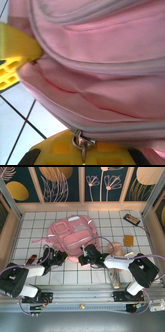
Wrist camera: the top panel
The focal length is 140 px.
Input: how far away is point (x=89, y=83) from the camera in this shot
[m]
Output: It's 0.099 metres away.
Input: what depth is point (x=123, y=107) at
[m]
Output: I'd estimate 0.081 metres.
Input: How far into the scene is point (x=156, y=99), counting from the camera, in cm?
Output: Maybe 7.6 centimetres.
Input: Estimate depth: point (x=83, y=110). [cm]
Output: Looks like 8.4 centimetres.
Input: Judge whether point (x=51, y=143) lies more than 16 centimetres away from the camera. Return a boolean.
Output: False
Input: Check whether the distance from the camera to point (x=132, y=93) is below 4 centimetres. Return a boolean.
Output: False
